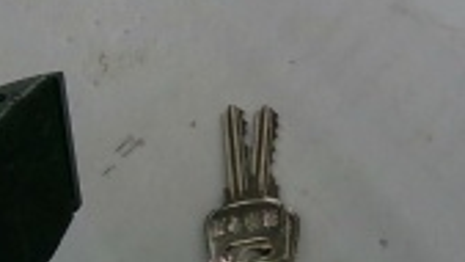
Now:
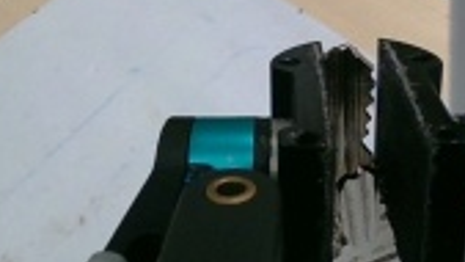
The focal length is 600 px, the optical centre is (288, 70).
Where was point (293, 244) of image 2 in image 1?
on the gripper
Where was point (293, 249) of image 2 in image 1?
on the gripper
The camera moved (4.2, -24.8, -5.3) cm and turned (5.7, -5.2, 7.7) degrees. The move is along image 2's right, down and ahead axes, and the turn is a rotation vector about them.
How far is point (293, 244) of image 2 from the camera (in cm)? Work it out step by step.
Same point in image 1: it moves with the camera, so can't triangulate
Depth by eye ≈ 7.9 cm
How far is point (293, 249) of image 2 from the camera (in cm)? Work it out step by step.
Same point in image 1: it moves with the camera, so can't triangulate
Depth by eye ≈ 7.9 cm
